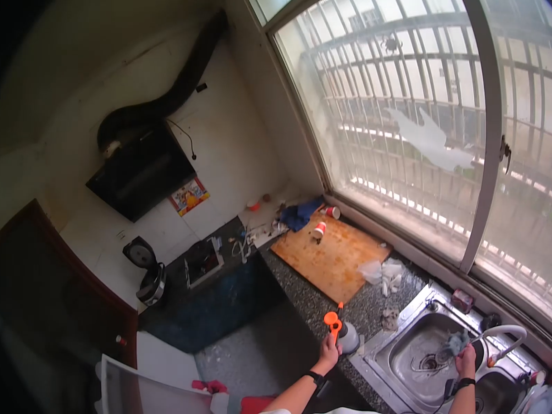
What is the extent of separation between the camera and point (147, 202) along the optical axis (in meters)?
1.540

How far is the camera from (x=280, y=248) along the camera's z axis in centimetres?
131.0

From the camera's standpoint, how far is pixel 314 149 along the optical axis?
1201 millimetres

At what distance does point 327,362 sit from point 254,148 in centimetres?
162.3

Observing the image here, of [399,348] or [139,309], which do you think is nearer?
[399,348]

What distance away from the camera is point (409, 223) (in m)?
0.909

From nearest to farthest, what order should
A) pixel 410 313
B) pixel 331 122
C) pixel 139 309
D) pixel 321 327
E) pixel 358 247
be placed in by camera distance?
pixel 410 313
pixel 321 327
pixel 358 247
pixel 331 122
pixel 139 309

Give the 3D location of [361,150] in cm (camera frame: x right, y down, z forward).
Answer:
(48.3, -32.7, 112.0)

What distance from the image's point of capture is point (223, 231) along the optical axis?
5.878 feet

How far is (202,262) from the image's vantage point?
5.058 ft

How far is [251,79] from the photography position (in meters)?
1.435

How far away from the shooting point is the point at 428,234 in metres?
0.816

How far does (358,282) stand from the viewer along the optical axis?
90.1 centimetres

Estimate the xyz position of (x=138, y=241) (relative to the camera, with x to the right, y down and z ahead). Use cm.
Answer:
(-113.0, 27.1, 145.3)

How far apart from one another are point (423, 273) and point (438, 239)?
0.182m

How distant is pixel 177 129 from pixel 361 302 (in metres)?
1.574

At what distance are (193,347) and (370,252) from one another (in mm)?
1836

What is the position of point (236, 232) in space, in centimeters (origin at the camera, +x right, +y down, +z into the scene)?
(-30.7, 19.6, 163.5)

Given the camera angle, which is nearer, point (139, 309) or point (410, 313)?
point (410, 313)

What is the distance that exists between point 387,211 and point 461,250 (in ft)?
1.583

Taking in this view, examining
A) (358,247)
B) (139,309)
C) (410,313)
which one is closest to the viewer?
(410,313)

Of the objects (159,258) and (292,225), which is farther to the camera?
(159,258)

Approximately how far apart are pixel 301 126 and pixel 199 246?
4.184 ft
